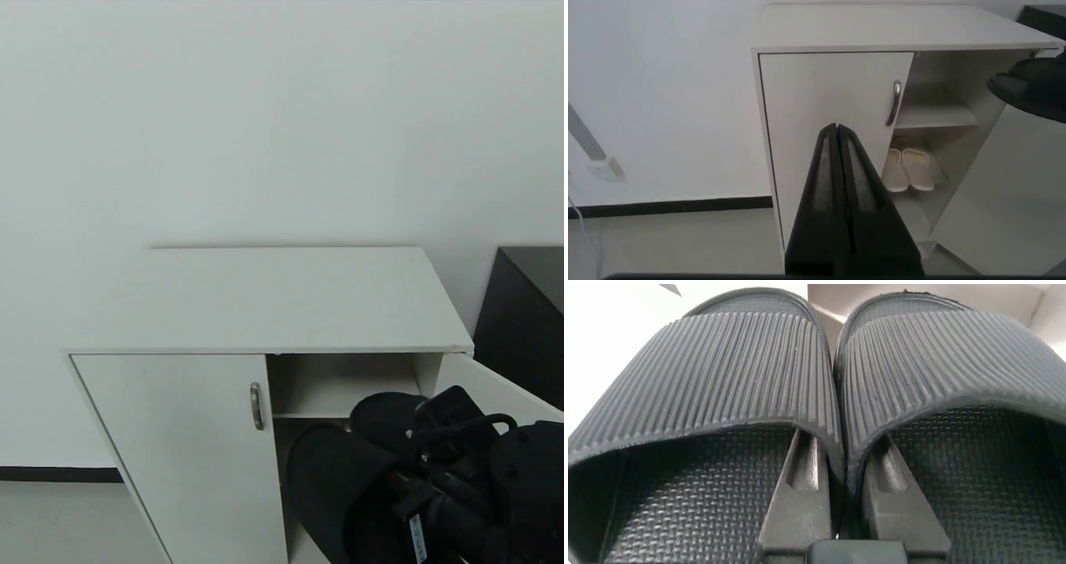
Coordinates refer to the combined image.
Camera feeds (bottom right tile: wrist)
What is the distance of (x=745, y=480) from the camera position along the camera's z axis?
12.7 centimetres

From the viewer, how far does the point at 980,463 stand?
0.123 m

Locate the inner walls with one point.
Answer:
[837,394]

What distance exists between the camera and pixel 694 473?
13.1 cm

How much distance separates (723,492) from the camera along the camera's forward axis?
5.09 inches
